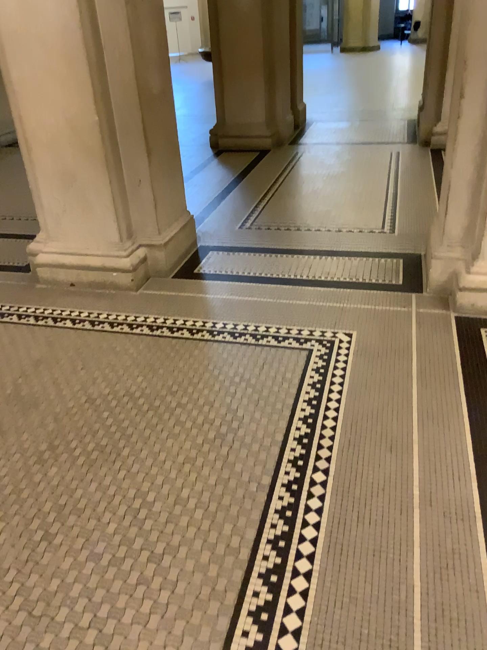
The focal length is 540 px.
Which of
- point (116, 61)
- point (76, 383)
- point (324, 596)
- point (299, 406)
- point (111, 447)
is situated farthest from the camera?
point (116, 61)

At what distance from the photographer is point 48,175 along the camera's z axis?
132 inches

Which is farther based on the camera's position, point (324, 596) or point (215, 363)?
point (215, 363)

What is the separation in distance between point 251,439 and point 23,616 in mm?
997

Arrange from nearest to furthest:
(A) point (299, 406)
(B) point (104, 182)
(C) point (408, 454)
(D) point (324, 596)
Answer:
(D) point (324, 596), (C) point (408, 454), (A) point (299, 406), (B) point (104, 182)

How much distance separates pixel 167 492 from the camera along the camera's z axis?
1.98 metres

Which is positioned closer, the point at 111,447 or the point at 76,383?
the point at 111,447

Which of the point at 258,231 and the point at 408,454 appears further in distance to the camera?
the point at 258,231

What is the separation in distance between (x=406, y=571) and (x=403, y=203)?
11.7 ft

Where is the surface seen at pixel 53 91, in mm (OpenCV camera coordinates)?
(-1080, -1292, 3076)

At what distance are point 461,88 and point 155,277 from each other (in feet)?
6.94

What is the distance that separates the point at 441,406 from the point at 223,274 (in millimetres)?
1778

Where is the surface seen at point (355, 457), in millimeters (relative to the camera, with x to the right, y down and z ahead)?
(433, 534, 2072)

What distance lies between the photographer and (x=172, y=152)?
370 centimetres

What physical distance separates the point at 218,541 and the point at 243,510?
15 cm

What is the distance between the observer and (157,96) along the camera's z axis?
3.33 m

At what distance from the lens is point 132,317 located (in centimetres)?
314

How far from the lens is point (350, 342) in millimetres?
2775

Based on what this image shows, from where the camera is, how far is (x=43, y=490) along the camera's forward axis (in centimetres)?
202

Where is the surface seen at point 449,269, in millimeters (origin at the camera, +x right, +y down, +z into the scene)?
(1196, -282, 3121)

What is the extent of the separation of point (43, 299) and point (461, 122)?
104 inches

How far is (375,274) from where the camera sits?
3479mm

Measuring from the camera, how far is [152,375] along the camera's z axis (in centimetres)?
265
